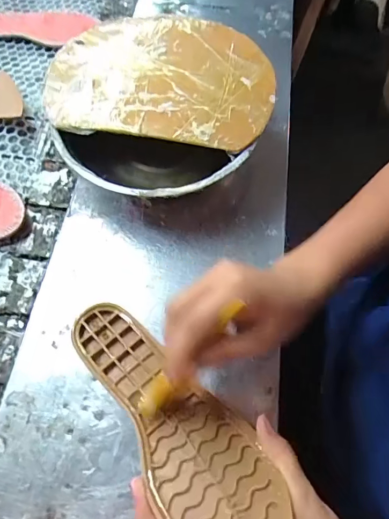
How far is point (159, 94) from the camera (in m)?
0.41
